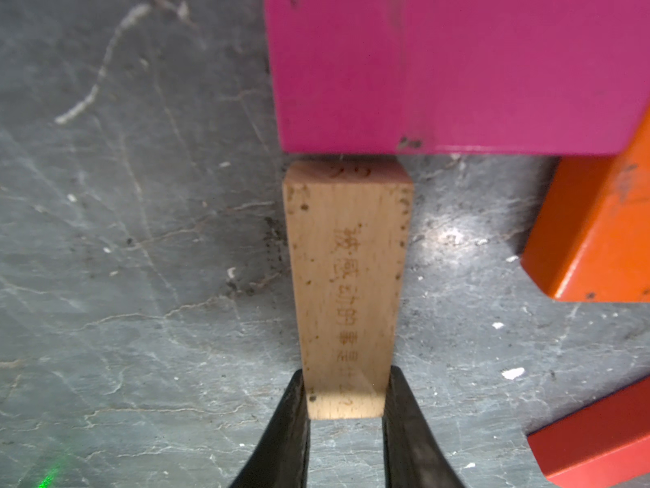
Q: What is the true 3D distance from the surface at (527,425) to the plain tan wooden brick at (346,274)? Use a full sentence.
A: The straight-line distance between the surface at (527,425) and the plain tan wooden brick at (346,274) is 4.9 in.
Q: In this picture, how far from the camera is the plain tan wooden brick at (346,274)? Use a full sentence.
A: As far as I can tell, the plain tan wooden brick at (346,274) is 2.4 in from the camera.
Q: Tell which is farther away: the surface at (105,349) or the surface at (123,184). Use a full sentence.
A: Comparing the surface at (123,184) and the surface at (105,349), the more distant object is the surface at (105,349).
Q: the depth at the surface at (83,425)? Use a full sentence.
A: The estimated depth of the surface at (83,425) from the camera is 5.1 in.
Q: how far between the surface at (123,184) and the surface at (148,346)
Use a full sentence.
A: The distance of the surface at (123,184) from the surface at (148,346) is about 2.2 in.
